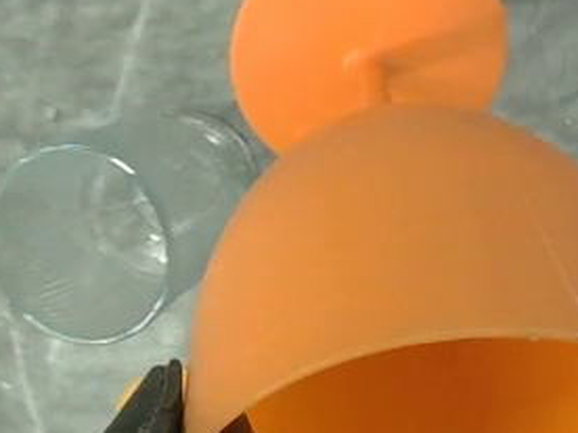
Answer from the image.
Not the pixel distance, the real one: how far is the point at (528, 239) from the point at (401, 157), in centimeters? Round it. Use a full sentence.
The 3D distance between the point at (528, 239) and the point at (401, 157) comes to 3 cm.
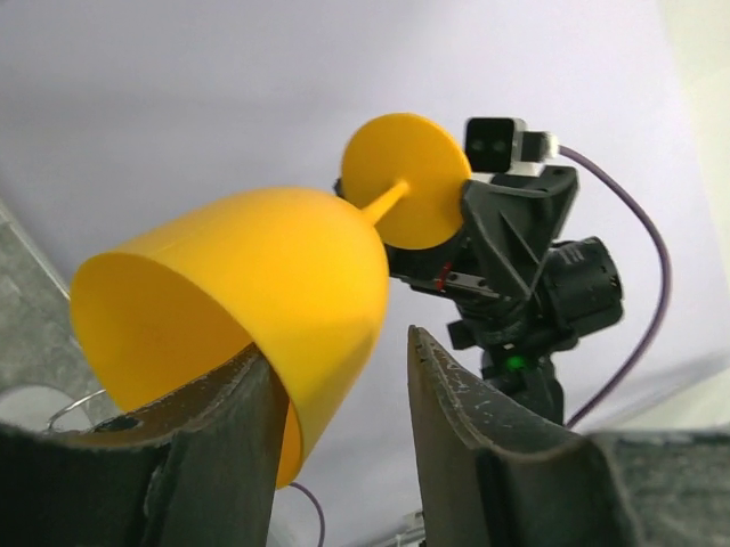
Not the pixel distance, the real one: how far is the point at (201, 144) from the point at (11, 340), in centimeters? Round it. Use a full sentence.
The 3D distance between the point at (201, 144) and the point at (11, 340) comes to 33 cm.
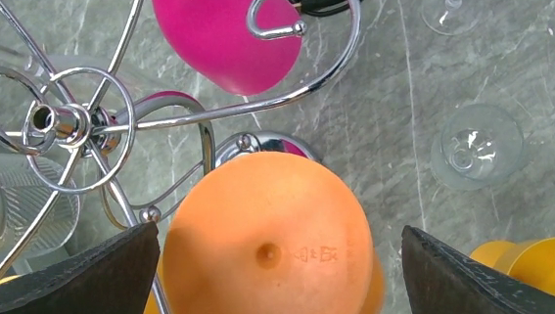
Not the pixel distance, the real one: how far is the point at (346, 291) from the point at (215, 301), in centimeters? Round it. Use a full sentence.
The 3D distance between the point at (346, 291) and the point at (215, 301) comes to 5 cm.
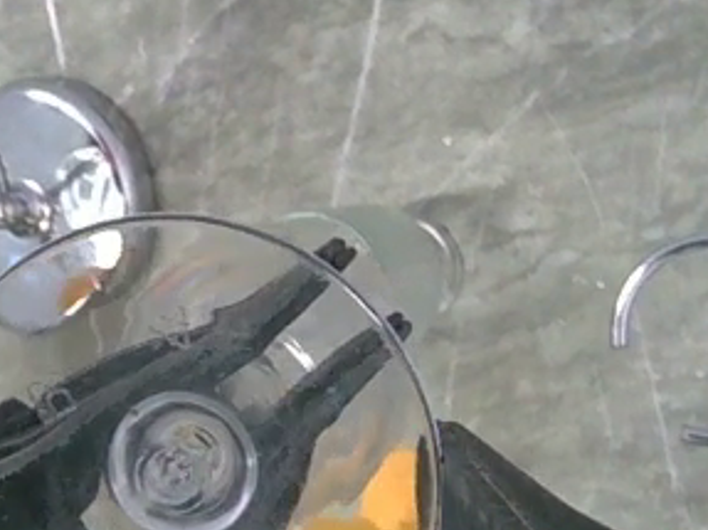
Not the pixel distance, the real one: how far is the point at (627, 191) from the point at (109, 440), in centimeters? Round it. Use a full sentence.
The 3D distance between the point at (627, 191) and the point at (109, 440) comes to 37 cm.
